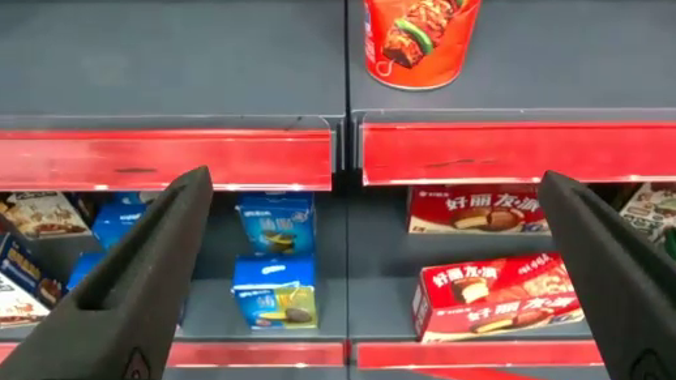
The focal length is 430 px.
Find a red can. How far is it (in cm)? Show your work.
Position in the image: (426, 20)
Edges: (367, 25), (474, 25)
Size in the image = 474 − 367 = 107 px
True size ≈ 7.1 cm
Distance = focal length × true size ÷ size in the image = 430 × 7.1 ÷ 107 = 28.5 cm
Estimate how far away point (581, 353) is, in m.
0.575
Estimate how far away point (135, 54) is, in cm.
32.3
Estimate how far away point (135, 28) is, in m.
0.344
